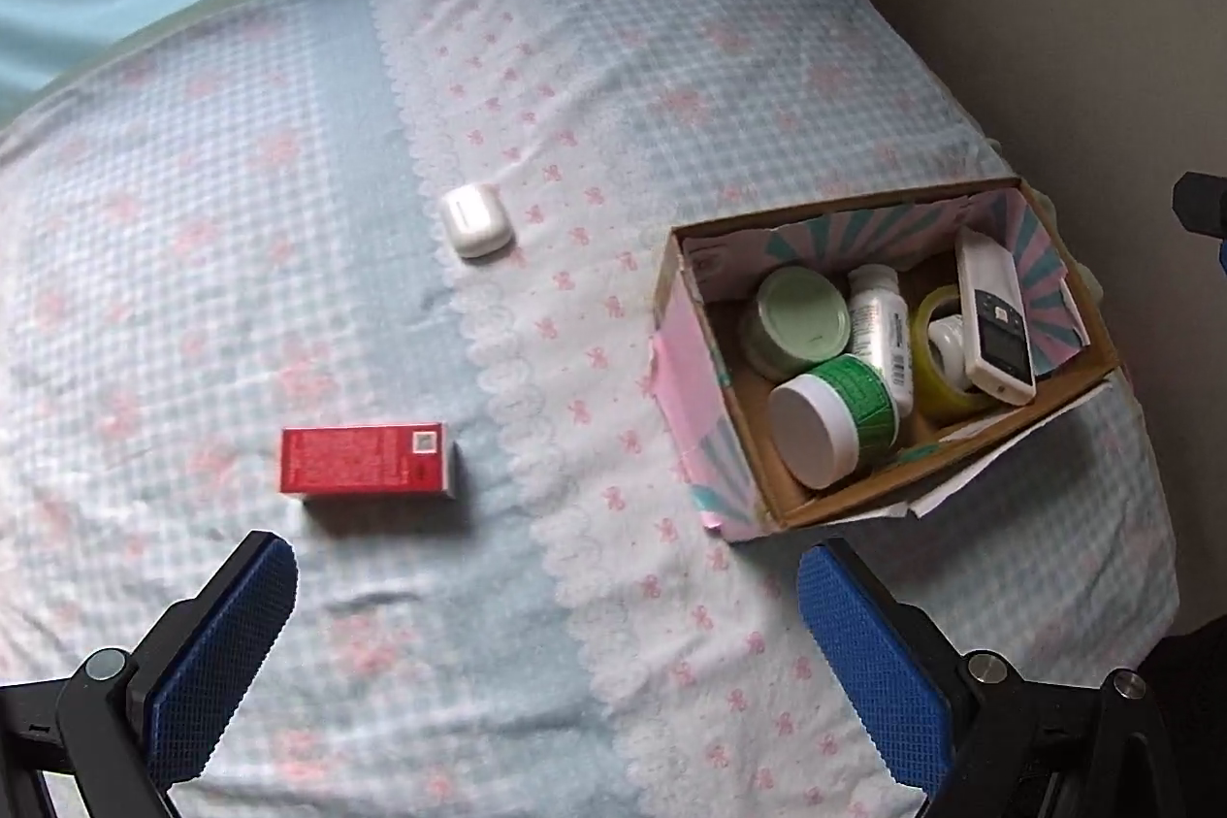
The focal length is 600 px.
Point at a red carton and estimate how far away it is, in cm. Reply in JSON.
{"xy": [366, 465], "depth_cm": 33.7}
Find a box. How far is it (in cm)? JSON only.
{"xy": [744, 456], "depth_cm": 28.2}
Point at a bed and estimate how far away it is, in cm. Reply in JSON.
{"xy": [162, 260], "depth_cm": 42.4}
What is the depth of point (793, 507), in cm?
35.8
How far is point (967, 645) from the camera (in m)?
0.313
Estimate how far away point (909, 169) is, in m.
0.457
